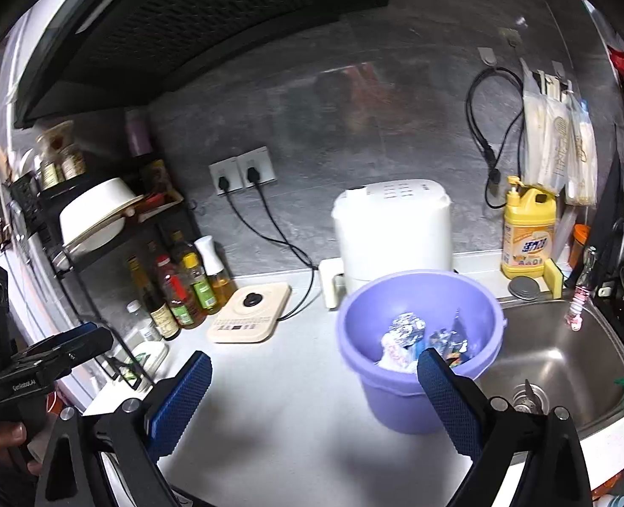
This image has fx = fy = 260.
distance from camera to the spot at (129, 210)?
48.7 centimetres
How far into the scene is the spot at (371, 430), counting from the camera?
30.1 centimetres
What distance separates the spot at (415, 474) from the camera?
21.8 centimetres
Compute the depth of the spot at (532, 212) in camera coordinates.
41.9 centimetres
Please estimate how far the spot at (377, 345) lies from the spot at (371, 430).
13.0 centimetres
